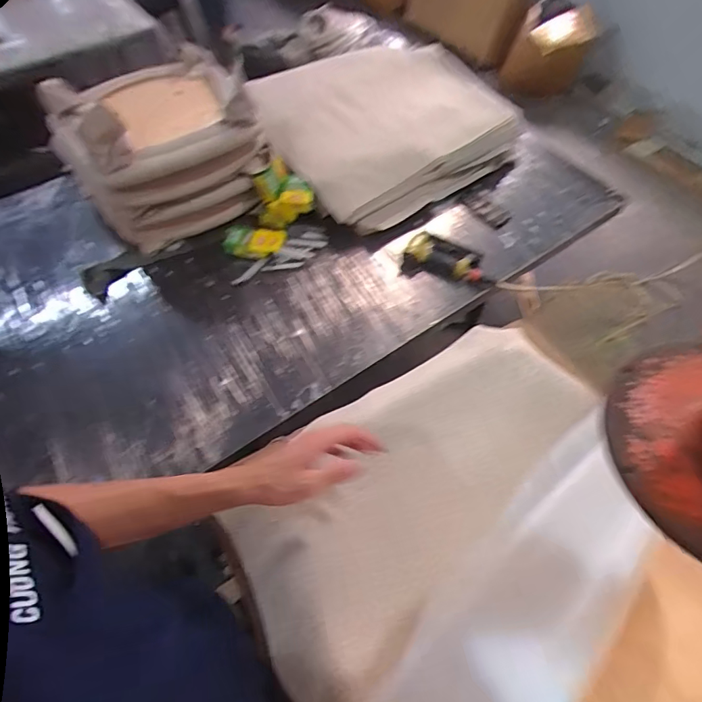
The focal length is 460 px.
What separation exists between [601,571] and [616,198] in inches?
54.91

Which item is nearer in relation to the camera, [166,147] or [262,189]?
[166,147]

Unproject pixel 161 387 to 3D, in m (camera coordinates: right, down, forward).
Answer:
(-0.437, 0.085, 1.071)

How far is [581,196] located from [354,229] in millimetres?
746

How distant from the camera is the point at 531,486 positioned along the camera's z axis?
0.425m

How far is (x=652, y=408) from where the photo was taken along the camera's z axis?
0.933 feet

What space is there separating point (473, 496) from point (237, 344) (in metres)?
0.685

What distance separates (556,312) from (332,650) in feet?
5.440

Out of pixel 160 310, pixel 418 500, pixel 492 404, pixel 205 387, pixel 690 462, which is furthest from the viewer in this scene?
pixel 160 310

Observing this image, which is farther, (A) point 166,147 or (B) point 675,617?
(A) point 166,147

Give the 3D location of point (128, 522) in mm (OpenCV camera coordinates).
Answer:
(-225, 174, 469)

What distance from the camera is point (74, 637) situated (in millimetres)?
234

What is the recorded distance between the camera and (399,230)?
1.350 meters

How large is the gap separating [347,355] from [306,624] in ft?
2.052

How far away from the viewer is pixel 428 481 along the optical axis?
0.670m

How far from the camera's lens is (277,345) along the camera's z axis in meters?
1.126

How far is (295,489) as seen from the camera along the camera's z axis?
19.36 inches

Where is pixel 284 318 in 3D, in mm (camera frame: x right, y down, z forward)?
(-167, -81, 1164)

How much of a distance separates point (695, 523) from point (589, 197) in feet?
4.723

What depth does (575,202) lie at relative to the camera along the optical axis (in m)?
1.453

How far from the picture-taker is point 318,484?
49.8 centimetres

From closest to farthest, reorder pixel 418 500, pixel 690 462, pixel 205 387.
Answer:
1. pixel 690 462
2. pixel 418 500
3. pixel 205 387
